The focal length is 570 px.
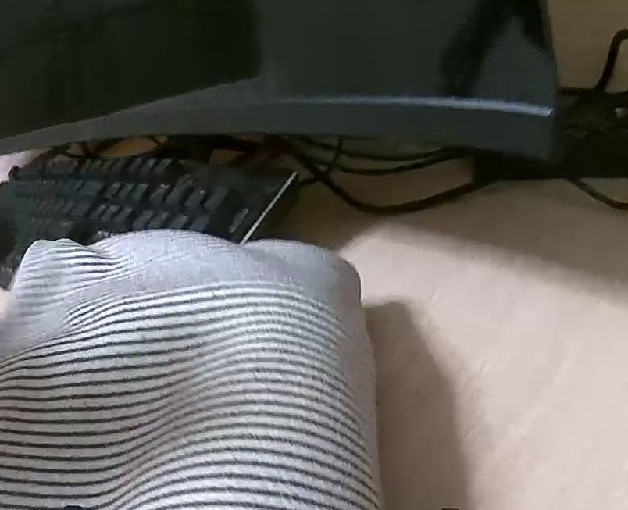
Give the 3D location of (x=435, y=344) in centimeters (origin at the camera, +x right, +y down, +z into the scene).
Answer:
(5.5, 3.9, 25.6)

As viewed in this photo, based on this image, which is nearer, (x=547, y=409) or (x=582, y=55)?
(x=547, y=409)

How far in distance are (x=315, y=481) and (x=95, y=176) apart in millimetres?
392

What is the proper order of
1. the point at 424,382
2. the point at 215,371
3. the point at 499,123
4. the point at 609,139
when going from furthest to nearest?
the point at 609,139
the point at 424,382
the point at 499,123
the point at 215,371

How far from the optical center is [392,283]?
303 mm

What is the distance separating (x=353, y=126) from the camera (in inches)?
9.53

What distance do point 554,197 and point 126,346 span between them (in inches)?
10.74

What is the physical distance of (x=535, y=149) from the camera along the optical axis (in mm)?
182

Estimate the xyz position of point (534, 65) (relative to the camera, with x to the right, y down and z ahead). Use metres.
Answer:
(0.070, -0.063, 0.172)

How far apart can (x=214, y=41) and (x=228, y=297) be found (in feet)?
0.533

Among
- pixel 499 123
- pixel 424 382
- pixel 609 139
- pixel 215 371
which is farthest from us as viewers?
pixel 609 139

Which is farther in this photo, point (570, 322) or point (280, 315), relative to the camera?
point (570, 322)

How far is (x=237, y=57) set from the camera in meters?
0.271

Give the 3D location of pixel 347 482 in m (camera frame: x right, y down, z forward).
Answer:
(0.008, 0.049, 0.120)

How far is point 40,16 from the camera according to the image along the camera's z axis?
37.6cm

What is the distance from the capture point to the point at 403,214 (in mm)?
362

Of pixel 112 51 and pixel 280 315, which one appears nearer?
pixel 280 315

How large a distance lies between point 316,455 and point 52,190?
16.99 inches

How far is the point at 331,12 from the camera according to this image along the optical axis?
21.9cm

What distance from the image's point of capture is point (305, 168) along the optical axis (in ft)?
1.319

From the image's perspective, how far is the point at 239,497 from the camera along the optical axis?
11.0 cm

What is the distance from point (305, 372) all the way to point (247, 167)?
233mm

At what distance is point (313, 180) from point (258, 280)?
0.234m
